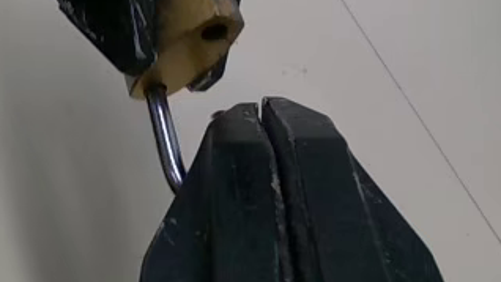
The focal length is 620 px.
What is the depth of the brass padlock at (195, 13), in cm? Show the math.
Physical size ≈ 1.4 cm
Edge pixels: (158, 6), (243, 24)
Apparent size = √((243 - 158)² + (24 - 6)²) = 87 px
Depth = focal length × physical size / apparent size = 620 × 1.4 / 87 = 10.0 cm
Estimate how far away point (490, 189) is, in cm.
37.7
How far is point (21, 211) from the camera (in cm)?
24.8
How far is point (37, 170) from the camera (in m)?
0.263
